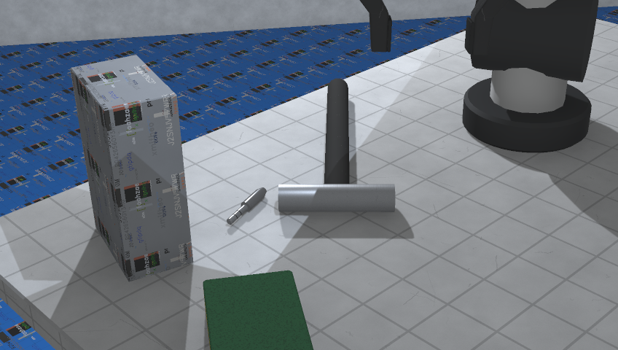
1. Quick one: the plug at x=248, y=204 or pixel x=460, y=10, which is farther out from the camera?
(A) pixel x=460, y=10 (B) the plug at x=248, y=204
(A) pixel x=460, y=10
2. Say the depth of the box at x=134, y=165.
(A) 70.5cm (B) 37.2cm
(A) 70.5cm
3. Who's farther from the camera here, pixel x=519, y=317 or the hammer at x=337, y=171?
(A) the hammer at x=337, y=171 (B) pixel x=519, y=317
(A) the hammer at x=337, y=171
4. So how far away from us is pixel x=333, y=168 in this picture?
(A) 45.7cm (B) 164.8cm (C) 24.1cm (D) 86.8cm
(D) 86.8cm
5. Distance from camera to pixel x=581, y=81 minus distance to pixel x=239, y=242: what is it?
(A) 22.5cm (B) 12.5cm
(B) 12.5cm
